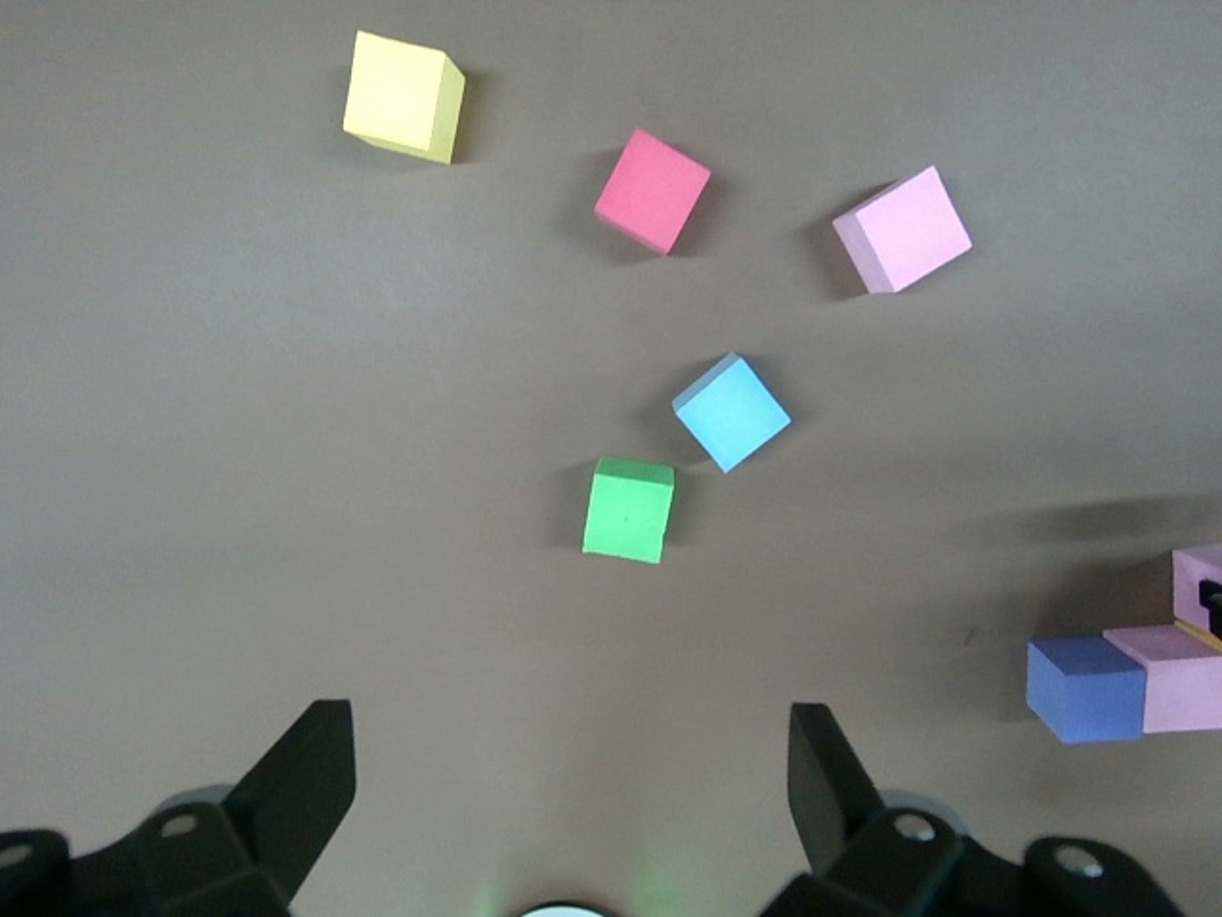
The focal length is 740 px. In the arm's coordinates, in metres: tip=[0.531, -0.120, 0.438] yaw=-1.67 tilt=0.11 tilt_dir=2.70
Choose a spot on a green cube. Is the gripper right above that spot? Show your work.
Green cube: pixel (631, 495)
Where the gripper would land: (623, 439)
Offset right in the image ≈ 0.006 m
Offset up in the image ≈ -0.033 m
Image right, in the arm's axes = (cos(yaw), sin(yaw)) = (cos(-1.67), sin(-1.67)) = (-0.099, -0.995)
Image up, in the arm's axes = (-sin(yaw), cos(yaw)) = (0.995, -0.099)
Move = offset right × image right + offset up × image up = 0.006 × (-0.099, -0.995) + (-0.033) × (0.995, -0.099) = (-0.033, -0.003) m
New position = tip + move = (0.531, -0.120) + (-0.033, -0.003) = (0.498, -0.123) m
Length of the move = √((-0.033)² + (-0.003)²) = 0.033 m
Lined up (within 0.02 m)? 0.033 ≥ 0.02, so no
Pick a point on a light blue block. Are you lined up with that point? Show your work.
Light blue block: pixel (728, 409)
Where the gripper would land: (623, 439)
Offset right in the image ≈ 0.077 m
Offset up in the image ≈ 0.030 m
Image right, in the arm's axes = (cos(yaw), sin(yaw)) = (cos(-1.67), sin(-1.67)) = (-0.099, -0.995)
Image up, in the arm's axes = (-sin(yaw), cos(yaw)) = (0.995, -0.099)
Move = offset right × image right + offset up × image up = 0.077 × (-0.099, -0.995) + 0.030 × (0.995, -0.099) = (0.022, -0.080) m
New position = tip + move = (0.531, -0.120) + (0.022, -0.080) = (0.553, -0.200) m
Length of the move = √(0.022² + (-0.080)²) = 0.083 m
Lined up (within 0.02 m)? 0.083 ≥ 0.02, so no
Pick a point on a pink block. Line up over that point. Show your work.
Pink block: pixel (652, 191)
Where the gripper would land: (623, 439)
Offset right in the image ≈ 0.024 m
Offset up in the image ≈ 0.179 m
Image right, in the arm's axes = (cos(yaw), sin(yaw)) = (cos(-1.67), sin(-1.67)) = (-0.099, -0.995)
Image up, in the arm's axes = (-sin(yaw), cos(yaw)) = (0.995, -0.099)
Move = offset right × image right + offset up × image up = 0.024 × (-0.099, -0.995) + 0.179 × (0.995, -0.099) = (0.176, -0.042) m
New position = tip + move = (0.531, -0.120) + (0.176, -0.042) = (0.707, -0.162) m
Length of the move = √(0.176² + (-0.042)²) = 0.181 m
Lined up already (within 0.02 m)? 0.181 ≥ 0.02, so no
